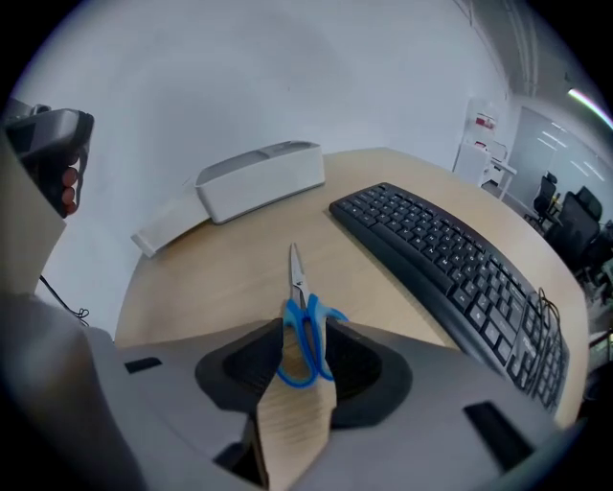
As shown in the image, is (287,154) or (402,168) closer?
(287,154)

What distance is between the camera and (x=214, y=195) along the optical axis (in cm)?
21.5

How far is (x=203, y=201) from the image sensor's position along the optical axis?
0.711 feet

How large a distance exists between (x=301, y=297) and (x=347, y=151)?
63.6 cm

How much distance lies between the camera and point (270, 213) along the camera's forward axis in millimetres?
254

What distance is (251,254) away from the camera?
0.622 ft

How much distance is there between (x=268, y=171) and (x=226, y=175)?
7.3cm

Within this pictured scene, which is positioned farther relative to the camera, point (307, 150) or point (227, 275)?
point (307, 150)

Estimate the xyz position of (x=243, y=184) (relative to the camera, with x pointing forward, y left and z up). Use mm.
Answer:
(230, 108, 109)

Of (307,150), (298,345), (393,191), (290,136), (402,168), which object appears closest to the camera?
(298,345)

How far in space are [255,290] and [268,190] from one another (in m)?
0.188

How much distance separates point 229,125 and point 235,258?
44.3 cm

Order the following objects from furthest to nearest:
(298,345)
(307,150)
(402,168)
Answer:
(402,168)
(307,150)
(298,345)

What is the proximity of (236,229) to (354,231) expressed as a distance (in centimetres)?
19.2

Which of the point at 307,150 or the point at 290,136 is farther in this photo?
the point at 290,136

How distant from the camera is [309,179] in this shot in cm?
28.4

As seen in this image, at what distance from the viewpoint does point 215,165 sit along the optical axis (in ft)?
1.010

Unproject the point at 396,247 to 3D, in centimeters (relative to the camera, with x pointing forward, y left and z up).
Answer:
(14.6, -10.1, -0.1)

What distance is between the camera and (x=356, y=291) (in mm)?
136

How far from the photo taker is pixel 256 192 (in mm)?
249

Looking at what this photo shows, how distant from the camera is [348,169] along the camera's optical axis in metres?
0.370

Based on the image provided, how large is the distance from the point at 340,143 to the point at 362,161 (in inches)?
6.90

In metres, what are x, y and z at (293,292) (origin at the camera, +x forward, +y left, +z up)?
(0.141, 0.012, -0.046)
